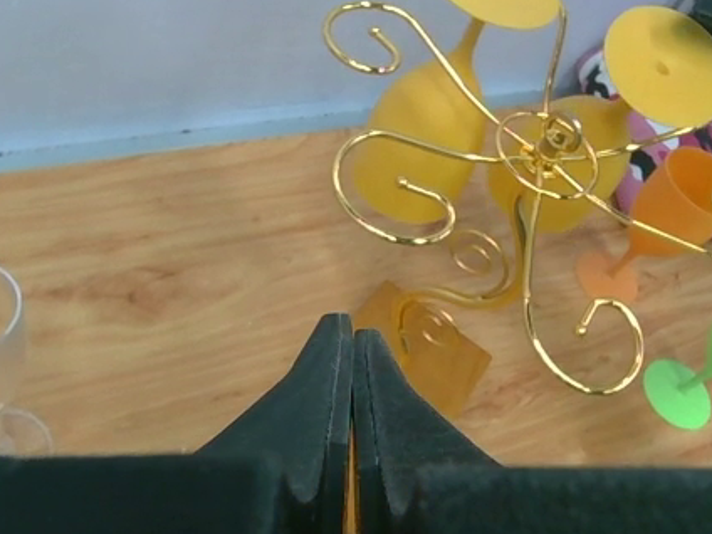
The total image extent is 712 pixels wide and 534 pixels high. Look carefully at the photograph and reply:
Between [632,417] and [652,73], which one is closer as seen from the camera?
[652,73]

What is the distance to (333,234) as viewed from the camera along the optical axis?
706 millimetres

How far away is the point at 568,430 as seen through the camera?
2.154ft

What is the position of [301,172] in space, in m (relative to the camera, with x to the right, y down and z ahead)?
(-0.056, -0.097, 0.736)

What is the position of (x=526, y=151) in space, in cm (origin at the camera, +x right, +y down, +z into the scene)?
(8.5, -5.7, 35.9)

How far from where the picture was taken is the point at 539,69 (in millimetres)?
915

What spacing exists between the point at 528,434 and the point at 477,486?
0.640 m

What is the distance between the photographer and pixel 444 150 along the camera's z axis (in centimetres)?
44.1

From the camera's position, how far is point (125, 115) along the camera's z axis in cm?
68.9

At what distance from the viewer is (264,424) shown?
0.092 metres

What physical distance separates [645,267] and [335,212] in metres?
0.357

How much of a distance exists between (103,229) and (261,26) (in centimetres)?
23.6

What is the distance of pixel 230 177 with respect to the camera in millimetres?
707

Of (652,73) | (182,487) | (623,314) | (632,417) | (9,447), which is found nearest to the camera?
(182,487)

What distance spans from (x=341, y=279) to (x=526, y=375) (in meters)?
0.193

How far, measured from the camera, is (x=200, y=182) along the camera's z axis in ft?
2.271

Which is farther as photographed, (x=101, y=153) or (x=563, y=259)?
(x=563, y=259)

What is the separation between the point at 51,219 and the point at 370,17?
360mm

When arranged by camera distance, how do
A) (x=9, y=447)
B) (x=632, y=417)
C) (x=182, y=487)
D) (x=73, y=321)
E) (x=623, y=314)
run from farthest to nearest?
1. (x=623, y=314)
2. (x=632, y=417)
3. (x=73, y=321)
4. (x=9, y=447)
5. (x=182, y=487)

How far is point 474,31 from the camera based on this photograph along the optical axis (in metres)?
0.403

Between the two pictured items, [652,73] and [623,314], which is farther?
[623,314]

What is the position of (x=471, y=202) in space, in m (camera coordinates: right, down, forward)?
(0.123, -0.070, 0.782)

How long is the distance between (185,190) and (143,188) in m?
0.038
